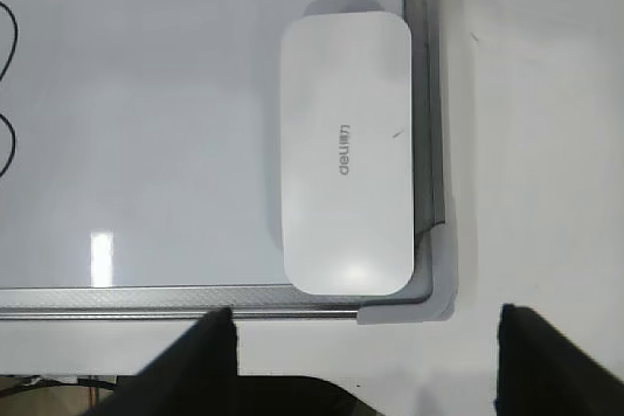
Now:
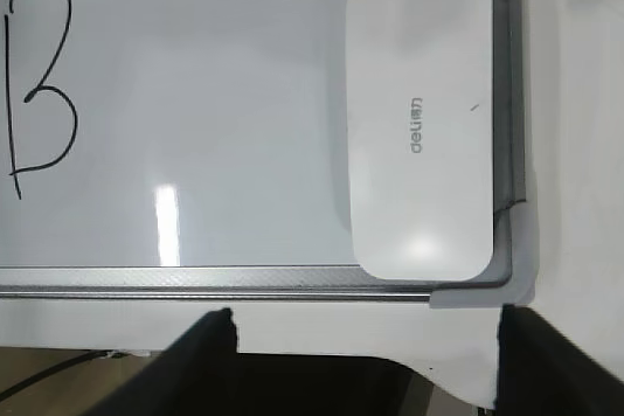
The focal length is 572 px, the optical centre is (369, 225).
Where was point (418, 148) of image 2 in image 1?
[346, 171]
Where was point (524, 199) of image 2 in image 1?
[443, 221]
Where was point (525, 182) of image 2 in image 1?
[444, 206]
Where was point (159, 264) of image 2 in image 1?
[91, 285]
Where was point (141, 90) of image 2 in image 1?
[82, 115]
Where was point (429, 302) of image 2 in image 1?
[356, 318]
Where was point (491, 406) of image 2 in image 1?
out of view
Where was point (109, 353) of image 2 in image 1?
[33, 380]
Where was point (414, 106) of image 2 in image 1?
[342, 132]
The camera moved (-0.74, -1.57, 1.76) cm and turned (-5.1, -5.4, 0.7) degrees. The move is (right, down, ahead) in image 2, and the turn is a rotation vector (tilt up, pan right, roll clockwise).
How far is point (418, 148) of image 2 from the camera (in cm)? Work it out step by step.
Same point in image 1: (346, 171)
Lens distortion: small
With the camera's turn undone = (346, 171) rotated by (5.1, 5.4, -0.7) degrees = (399, 119)
Disparity in y = 119 − 148 = -29 px
Pixels from centre = 119 − 225 = -106 px
Depth = (focal length × move down − pixels from centre × move ahead) / disparity = (572 × (-1.57) − (-106) × 1.76) / (-29) = (-898.04 − (-186.56)) / (-29) = -711.48 / (-29) = 24.5 cm
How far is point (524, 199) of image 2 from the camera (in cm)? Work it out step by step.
Same point in image 1: (443, 221)
Lens distortion: small
With the camera's turn undone = (443, 221) rotated by (5.1, 5.4, -0.7) degrees = (499, 168)
Disparity in y = 168 − 199 = -31 px
Pixels from centre = 168 − 225 = -57 px
Depth = (focal length × move down − pixels from centre × move ahead) / disparity = (572 × (-1.57) − (-57) × 1.76) / (-31) = (-898.04 − (-100.32)) / (-31) = -797.72 / (-31) = 25.7 cm
